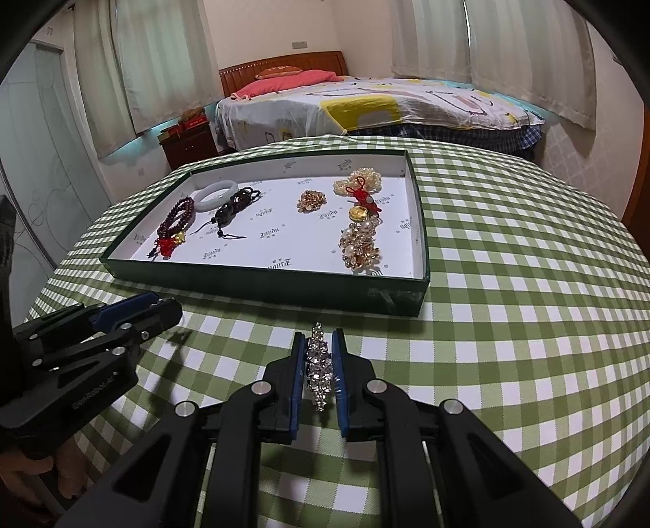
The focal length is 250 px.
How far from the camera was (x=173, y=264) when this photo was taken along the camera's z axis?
0.16 m

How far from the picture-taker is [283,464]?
9.7 centimetres

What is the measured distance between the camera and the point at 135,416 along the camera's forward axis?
0.386 feet

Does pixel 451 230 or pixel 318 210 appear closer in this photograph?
pixel 451 230

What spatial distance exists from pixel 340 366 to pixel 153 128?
8.578 ft

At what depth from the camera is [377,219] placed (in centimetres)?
21.7

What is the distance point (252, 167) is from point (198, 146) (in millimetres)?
1946

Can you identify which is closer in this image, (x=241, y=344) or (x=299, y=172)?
(x=241, y=344)

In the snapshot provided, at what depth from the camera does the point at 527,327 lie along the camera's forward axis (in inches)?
4.75

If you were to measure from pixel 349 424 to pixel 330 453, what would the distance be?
58 millimetres

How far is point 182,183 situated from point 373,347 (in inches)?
14.17

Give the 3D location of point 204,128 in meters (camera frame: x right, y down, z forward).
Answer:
(-0.938, -1.261, 1.651)

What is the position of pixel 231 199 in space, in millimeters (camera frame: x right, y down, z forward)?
(-98, -91, 264)

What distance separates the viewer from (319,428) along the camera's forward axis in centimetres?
10.9

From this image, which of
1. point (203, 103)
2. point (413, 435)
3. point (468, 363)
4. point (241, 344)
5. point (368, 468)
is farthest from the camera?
point (203, 103)

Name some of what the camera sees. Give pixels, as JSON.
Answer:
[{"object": "rhinestone brooch", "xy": [319, 366]}]

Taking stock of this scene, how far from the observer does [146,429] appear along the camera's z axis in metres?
0.11

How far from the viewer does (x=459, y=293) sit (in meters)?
0.15
